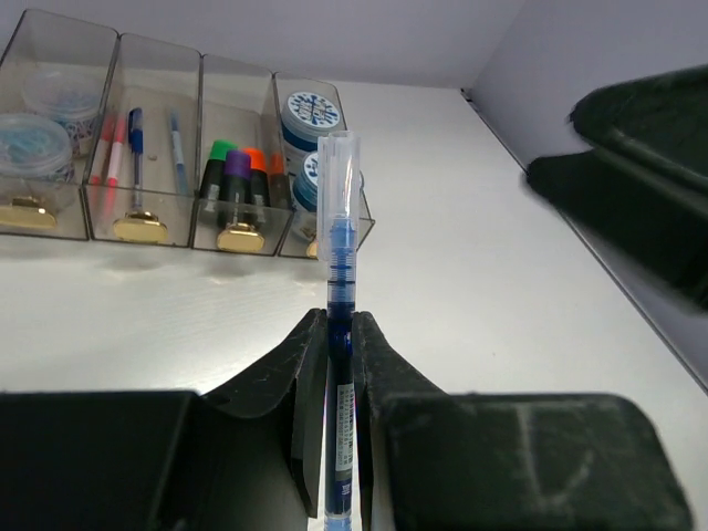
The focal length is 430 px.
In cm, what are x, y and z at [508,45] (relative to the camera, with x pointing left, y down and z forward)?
(-26.6, -39.8, 75.6)

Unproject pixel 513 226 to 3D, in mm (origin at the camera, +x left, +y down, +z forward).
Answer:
(-219, -64, 603)

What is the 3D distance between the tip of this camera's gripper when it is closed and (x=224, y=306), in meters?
0.246

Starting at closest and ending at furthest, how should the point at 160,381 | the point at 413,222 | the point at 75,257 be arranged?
1. the point at 160,381
2. the point at 75,257
3. the point at 413,222

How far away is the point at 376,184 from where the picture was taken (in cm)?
54.4

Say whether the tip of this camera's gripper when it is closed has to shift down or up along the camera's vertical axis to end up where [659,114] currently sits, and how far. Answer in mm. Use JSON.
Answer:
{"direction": "up", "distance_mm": 59}

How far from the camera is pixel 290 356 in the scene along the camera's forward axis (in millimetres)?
100

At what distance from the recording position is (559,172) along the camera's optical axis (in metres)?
0.149

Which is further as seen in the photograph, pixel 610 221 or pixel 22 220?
pixel 22 220

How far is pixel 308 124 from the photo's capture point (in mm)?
445

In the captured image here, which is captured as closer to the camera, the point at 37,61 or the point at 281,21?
the point at 37,61

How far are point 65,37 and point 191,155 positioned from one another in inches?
6.23

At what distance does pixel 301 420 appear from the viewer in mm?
86

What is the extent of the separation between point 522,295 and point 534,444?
52.8 centimetres

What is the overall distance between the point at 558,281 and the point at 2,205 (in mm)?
585

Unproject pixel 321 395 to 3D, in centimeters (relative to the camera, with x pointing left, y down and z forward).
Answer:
(1.1, 3.6, 12.7)

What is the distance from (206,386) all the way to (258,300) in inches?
3.53

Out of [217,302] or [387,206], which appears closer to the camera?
[217,302]

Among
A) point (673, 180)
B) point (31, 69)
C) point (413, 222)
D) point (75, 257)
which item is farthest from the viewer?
point (413, 222)

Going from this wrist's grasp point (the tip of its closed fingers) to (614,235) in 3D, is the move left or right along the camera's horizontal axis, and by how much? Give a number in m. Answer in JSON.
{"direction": "right", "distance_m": 0.086}

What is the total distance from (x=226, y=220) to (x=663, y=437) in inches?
20.29

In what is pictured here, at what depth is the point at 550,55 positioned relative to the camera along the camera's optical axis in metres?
0.699

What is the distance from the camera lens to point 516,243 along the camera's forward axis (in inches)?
22.87

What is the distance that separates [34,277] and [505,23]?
2.526ft

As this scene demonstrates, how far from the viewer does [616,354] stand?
20.76 inches

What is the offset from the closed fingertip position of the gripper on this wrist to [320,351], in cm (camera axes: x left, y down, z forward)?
(0.4, 0.6, -2.8)

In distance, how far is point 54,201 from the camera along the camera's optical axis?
1.045 feet
